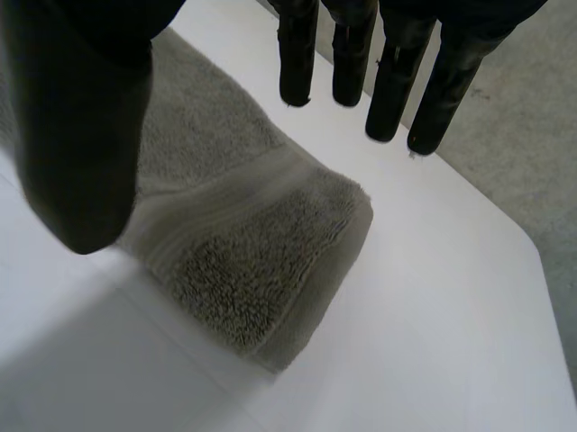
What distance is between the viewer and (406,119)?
0.598 metres

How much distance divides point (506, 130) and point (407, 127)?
0.147 meters

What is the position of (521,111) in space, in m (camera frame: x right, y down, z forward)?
(0.349, -0.151, 0.520)

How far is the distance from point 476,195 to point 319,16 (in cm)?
39.4

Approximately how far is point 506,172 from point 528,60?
165mm

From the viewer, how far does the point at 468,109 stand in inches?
21.68

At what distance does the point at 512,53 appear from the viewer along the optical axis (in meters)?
0.497

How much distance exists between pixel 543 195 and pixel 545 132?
0.101 meters

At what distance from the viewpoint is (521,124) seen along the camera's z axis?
528 millimetres

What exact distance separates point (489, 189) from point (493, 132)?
0.312 ft

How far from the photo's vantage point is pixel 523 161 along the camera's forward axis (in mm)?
547

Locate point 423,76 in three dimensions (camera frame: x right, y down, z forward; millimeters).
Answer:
(218, -217, 559)

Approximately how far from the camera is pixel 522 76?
1.651ft

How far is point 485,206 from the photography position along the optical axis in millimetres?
572

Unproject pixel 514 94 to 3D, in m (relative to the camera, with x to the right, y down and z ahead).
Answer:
(0.336, -0.175, 0.516)

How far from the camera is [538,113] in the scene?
0.513 meters

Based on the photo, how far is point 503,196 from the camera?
0.581 metres

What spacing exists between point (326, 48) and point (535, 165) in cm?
38.4
